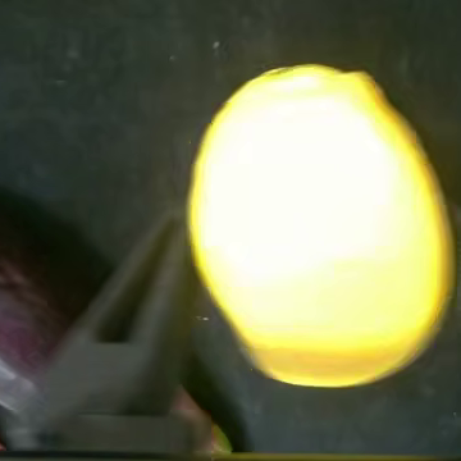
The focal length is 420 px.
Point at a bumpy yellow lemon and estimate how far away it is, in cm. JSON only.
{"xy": [316, 215], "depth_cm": 8.2}
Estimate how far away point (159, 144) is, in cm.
12.8
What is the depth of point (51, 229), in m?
0.143
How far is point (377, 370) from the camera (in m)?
0.099
